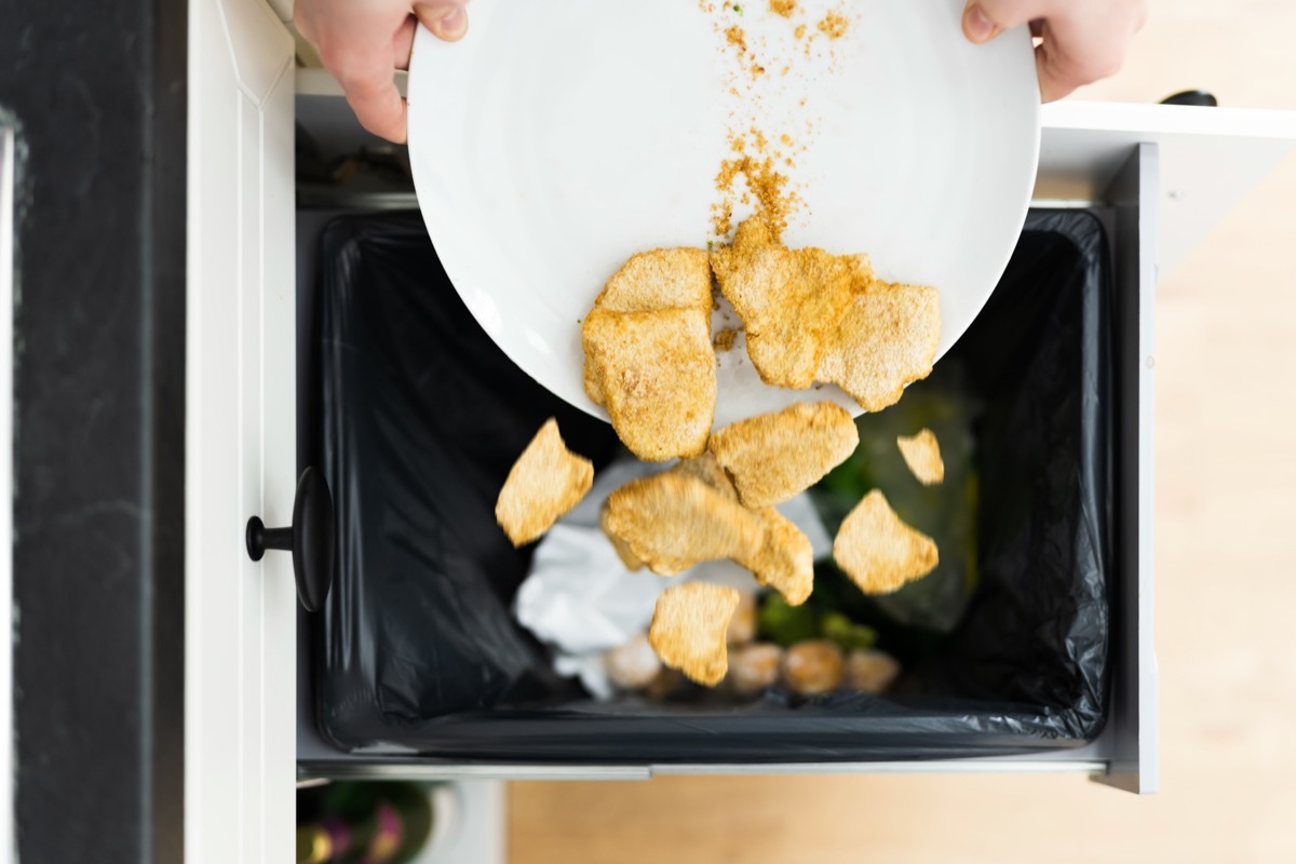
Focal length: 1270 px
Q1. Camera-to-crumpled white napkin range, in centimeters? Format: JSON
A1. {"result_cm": 73}

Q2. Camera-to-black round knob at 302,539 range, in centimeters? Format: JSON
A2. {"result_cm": 50}

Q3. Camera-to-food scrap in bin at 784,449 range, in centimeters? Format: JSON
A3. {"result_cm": 51}

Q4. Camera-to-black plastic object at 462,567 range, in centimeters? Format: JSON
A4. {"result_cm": 67}

